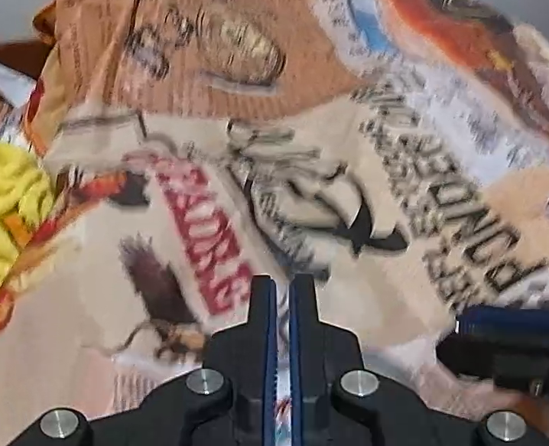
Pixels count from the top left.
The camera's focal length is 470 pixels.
Is the spot at pixel (468, 69) less than 50 inches from the camera?
A) Yes
B) No
Answer: A)
Is the spot at pixel (401, 27) less than 10 inches from the camera?
A) No
B) Yes
Answer: A)
Is the spot at pixel (176, 265) less than 8 inches from the camera?
A) No
B) Yes
Answer: A)
Is the spot at pixel (323, 232) less than 29 inches from the camera?
A) No
B) Yes
Answer: B)
